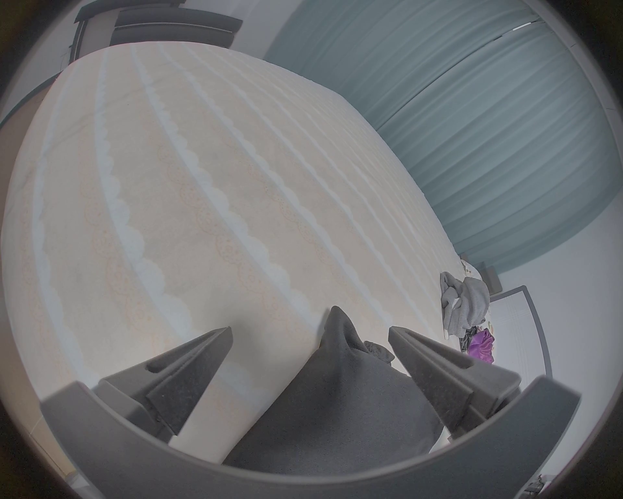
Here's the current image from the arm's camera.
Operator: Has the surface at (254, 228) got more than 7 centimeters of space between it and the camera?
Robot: Yep
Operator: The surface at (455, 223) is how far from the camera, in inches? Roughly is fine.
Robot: 45
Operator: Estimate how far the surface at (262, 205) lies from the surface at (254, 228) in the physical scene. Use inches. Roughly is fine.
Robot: 1
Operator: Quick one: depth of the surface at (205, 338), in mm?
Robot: 70
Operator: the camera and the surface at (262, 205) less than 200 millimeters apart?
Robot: Yep
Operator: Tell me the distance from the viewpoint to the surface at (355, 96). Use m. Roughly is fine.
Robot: 1.08
